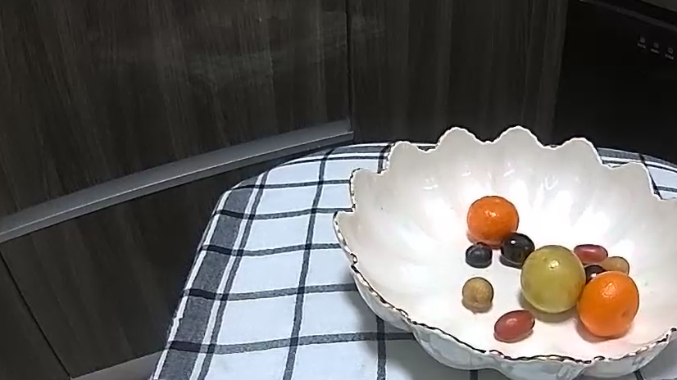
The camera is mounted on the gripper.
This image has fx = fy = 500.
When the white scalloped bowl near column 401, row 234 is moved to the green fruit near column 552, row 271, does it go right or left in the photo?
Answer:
Right
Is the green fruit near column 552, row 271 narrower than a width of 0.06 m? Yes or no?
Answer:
Yes
